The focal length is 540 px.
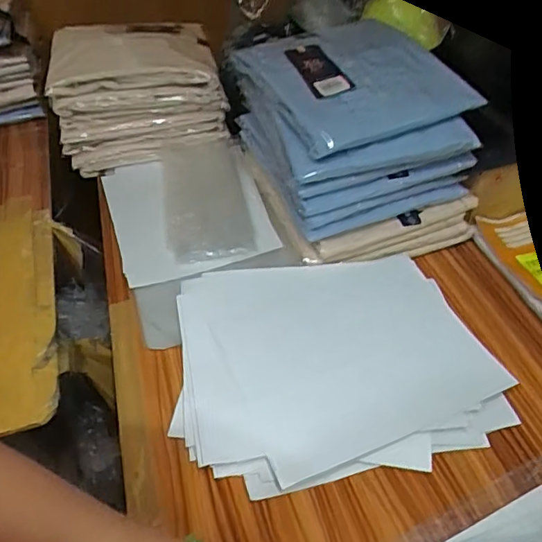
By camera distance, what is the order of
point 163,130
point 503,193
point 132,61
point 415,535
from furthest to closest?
point 163,130
point 132,61
point 503,193
point 415,535

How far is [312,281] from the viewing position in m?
0.623

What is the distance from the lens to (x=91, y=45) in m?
0.855

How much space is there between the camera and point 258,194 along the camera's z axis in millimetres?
795

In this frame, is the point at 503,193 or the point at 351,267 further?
the point at 503,193

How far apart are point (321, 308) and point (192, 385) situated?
16.3cm

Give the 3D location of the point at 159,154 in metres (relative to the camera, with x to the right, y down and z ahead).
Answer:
(-0.184, -0.192, 0.882)

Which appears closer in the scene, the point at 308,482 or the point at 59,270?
the point at 308,482

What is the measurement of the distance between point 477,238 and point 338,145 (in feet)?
0.840

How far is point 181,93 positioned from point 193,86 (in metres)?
0.022

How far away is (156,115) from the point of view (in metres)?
0.838

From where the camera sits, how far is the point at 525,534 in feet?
1.471

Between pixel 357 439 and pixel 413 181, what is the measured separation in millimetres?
308

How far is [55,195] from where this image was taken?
908 mm

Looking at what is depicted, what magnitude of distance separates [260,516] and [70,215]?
2.096 feet

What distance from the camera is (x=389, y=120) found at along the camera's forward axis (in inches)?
23.01

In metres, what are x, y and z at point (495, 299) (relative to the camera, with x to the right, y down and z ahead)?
(0.264, 0.034, 0.629)

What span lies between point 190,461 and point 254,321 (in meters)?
0.162

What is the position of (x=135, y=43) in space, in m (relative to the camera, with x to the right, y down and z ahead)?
(-0.210, -0.353, 0.831)

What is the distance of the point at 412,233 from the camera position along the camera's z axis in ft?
2.197

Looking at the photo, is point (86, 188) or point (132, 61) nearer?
point (132, 61)

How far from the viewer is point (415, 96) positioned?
597 mm

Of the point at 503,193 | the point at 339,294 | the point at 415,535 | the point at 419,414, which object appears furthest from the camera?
the point at 503,193
